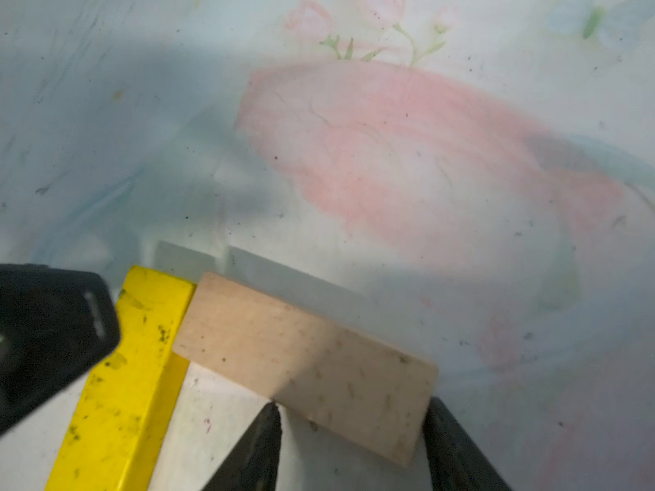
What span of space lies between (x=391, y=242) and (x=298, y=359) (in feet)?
0.179

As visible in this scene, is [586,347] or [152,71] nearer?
[586,347]

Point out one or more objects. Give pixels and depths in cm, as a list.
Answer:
- tan block [305, 365]: 9.1 cm

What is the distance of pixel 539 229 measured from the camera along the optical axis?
10.1cm

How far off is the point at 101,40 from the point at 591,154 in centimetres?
25.5

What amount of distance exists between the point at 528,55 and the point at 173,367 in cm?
19.0

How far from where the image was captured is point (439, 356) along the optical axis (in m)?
0.098

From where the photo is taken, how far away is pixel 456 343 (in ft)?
0.320

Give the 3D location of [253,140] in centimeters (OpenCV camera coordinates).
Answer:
(-3.4, -4.6, 13.4)

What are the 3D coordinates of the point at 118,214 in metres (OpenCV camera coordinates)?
(-0.100, -0.014, 0.140)

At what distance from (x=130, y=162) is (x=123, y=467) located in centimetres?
12.3

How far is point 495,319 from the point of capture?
0.097 metres

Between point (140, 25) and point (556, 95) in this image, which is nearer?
point (556, 95)

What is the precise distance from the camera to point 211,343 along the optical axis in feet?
0.327

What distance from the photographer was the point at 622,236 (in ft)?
0.310

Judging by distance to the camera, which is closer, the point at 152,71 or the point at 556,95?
the point at 556,95

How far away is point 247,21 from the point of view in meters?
0.154

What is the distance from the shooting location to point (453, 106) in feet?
0.392
